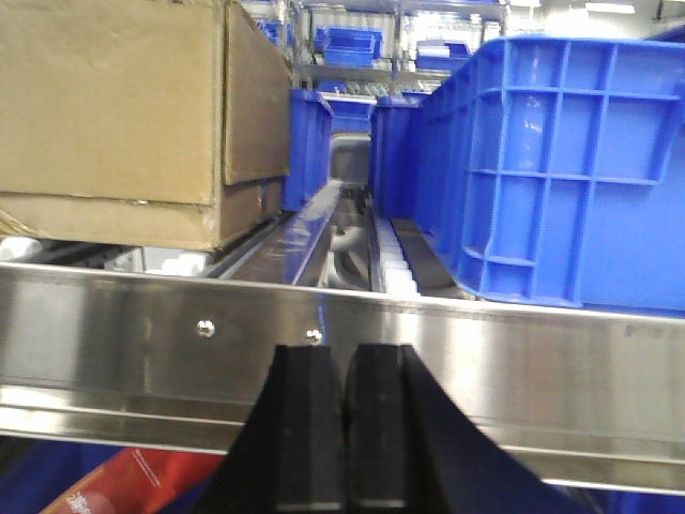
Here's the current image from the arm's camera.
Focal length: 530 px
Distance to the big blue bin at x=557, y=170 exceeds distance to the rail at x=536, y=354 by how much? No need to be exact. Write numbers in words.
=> five centimetres
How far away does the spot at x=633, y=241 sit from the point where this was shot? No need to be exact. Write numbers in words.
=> thirty-three centimetres
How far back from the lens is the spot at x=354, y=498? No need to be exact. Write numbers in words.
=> seven centimetres
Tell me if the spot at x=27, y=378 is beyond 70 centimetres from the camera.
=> no
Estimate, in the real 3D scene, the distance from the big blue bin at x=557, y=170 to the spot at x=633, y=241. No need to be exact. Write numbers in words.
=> seven centimetres
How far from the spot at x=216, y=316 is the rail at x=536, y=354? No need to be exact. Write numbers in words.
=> seventeen centimetres
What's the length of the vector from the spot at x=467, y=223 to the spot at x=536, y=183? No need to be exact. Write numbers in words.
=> six centimetres
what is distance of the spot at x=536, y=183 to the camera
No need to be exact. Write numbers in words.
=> thirty-three centimetres
